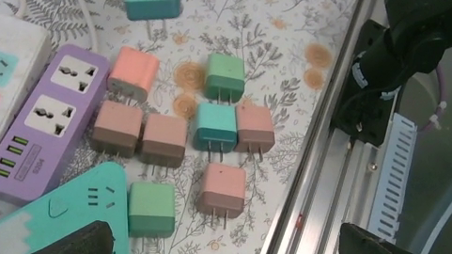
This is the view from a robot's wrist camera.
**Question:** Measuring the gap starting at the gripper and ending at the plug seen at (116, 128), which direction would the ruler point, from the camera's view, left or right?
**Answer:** left

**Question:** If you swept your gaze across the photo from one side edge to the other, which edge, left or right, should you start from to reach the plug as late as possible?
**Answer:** right

